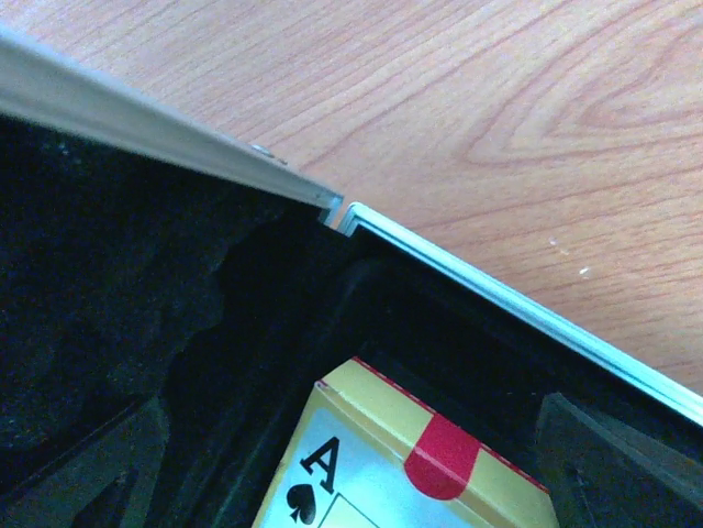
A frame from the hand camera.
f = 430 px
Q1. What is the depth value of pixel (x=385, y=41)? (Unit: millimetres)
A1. 144

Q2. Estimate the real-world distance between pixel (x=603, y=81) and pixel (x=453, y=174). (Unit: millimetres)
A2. 48

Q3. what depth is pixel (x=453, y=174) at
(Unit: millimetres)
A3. 134

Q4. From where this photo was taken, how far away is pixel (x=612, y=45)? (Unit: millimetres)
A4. 120

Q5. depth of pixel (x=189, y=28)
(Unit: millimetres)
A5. 175

